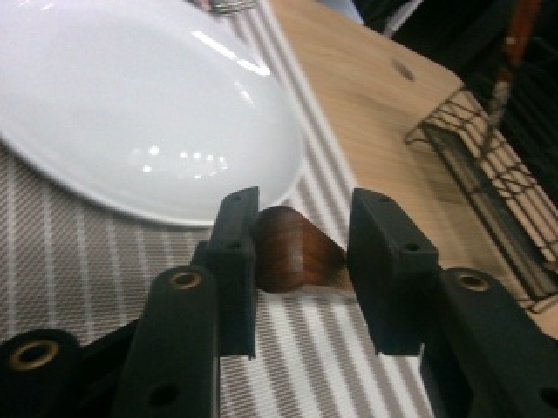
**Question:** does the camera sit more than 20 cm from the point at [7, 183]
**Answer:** No.

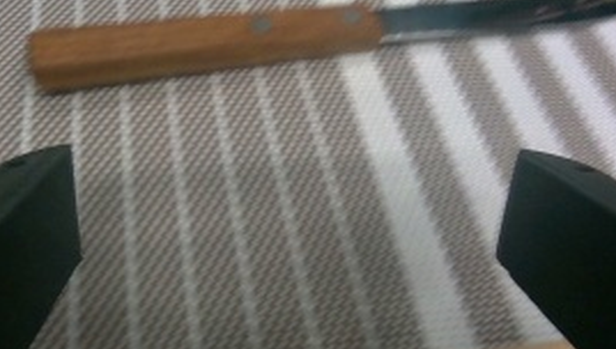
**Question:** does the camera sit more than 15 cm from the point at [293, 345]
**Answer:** No.

